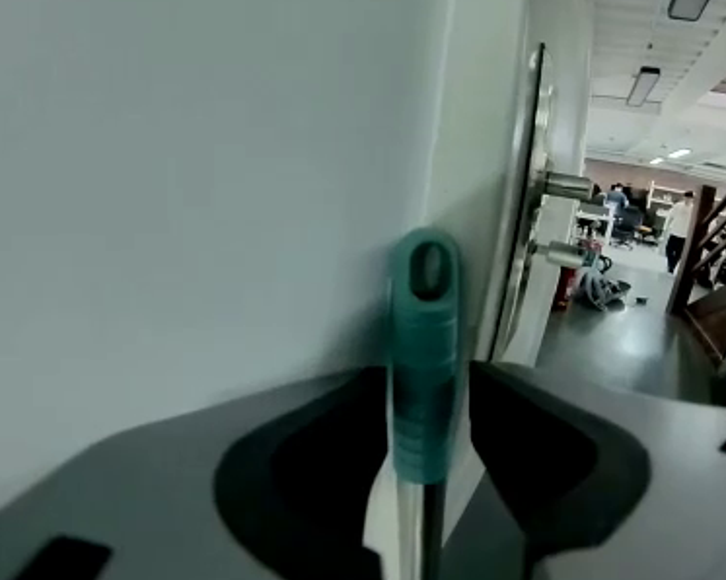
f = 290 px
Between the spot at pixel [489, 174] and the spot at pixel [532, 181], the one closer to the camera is the spot at pixel [489, 174].
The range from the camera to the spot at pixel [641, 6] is 0.868 m.
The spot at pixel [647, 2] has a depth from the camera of 0.801 m.
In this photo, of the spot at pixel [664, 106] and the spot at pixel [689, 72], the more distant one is the spot at pixel [664, 106].
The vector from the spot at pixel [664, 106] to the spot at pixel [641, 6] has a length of 2.541 m.
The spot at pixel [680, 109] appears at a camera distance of 2.022 m.
